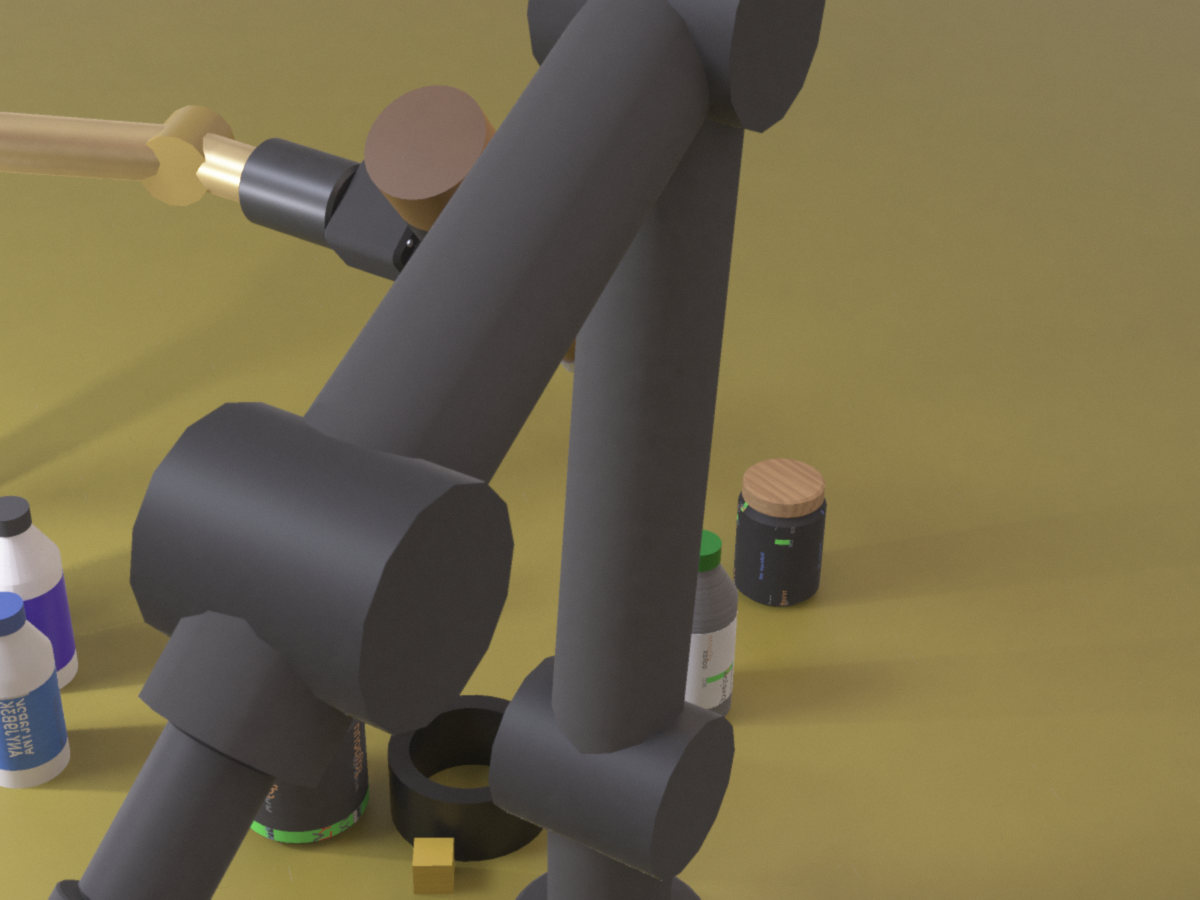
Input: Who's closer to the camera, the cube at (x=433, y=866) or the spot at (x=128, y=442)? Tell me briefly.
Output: The cube at (x=433, y=866) sits closer.
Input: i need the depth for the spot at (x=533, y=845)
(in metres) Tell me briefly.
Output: 1.21 m from the camera.
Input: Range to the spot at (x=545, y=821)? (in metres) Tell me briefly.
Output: Its depth is about 1.02 m.
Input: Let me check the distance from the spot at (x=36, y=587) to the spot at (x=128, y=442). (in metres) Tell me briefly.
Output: approx 0.33 m
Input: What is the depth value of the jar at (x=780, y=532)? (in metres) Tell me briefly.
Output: Roughly 1.38 m.
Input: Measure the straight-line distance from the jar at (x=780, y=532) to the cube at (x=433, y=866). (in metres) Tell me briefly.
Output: Around 0.37 m, point to point.
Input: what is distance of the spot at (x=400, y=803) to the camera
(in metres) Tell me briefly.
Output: Roughly 1.20 m.
